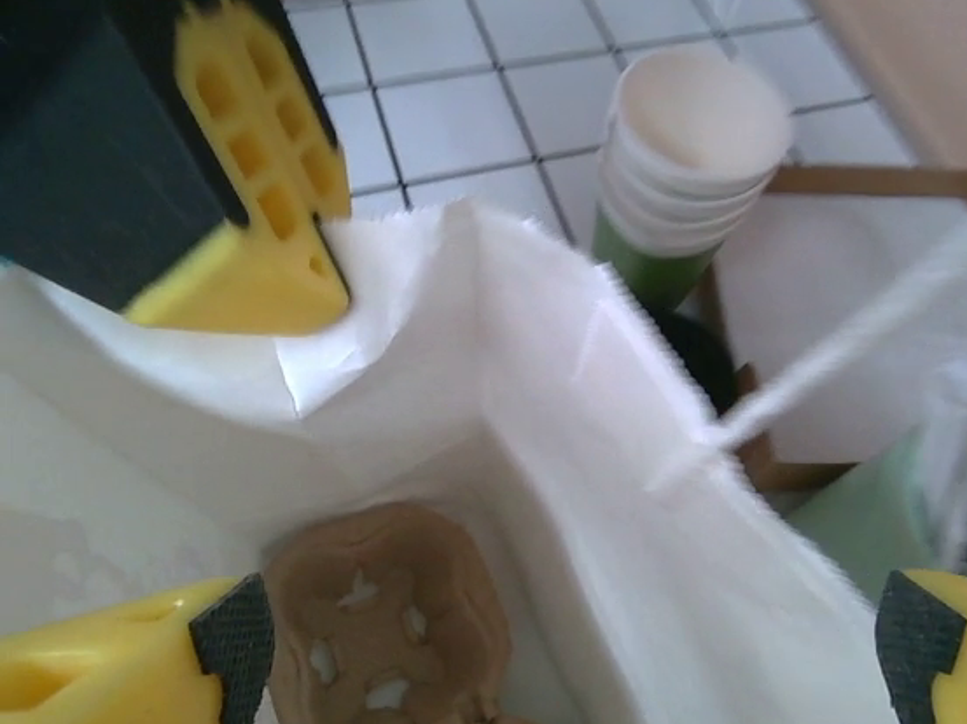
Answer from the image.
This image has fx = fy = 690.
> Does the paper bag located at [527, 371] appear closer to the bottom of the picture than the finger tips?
no
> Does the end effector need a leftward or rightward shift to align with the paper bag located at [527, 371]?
left
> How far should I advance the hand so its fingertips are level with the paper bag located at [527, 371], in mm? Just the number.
101
